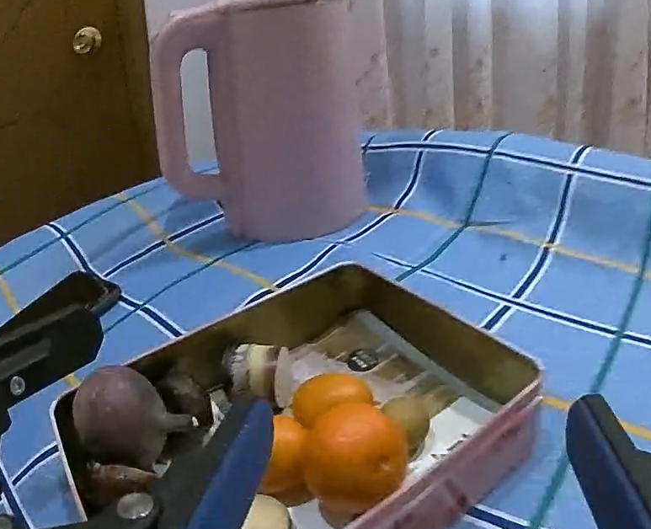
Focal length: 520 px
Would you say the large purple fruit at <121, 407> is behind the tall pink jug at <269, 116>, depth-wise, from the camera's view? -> no
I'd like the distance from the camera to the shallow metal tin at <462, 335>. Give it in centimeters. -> 25.2 centimeters
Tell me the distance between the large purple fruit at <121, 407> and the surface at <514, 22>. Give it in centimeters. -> 121.8 centimeters
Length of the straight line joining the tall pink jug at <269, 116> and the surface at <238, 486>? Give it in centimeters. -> 35.8 centimeters
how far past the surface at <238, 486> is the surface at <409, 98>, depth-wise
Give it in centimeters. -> 99.9 centimeters
